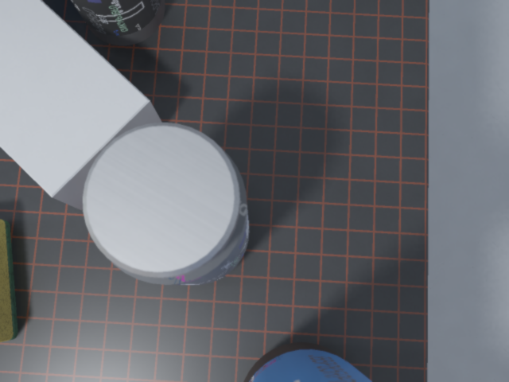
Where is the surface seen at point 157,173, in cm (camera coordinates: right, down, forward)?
(-3.7, -0.7, 21.1)

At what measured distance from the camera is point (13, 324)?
33.2cm

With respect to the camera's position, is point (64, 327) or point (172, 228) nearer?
point (172, 228)

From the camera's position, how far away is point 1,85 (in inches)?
12.10

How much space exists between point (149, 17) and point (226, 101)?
0.233 feet

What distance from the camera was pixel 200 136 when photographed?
214mm

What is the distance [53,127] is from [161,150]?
0.388 ft

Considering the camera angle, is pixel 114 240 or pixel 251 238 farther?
pixel 251 238

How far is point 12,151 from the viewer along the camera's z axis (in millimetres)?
301

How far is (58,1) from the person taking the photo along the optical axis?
1.223 ft

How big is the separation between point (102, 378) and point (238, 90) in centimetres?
19.7

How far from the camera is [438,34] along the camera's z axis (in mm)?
1070

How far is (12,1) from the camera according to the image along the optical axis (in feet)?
1.04

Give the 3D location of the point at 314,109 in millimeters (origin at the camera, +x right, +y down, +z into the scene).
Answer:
(39, -53, 360)

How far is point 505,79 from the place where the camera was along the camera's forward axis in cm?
105.5

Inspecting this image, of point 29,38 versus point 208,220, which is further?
point 29,38

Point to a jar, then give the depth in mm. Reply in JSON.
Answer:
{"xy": [167, 205], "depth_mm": 209}

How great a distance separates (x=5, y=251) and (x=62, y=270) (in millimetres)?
35
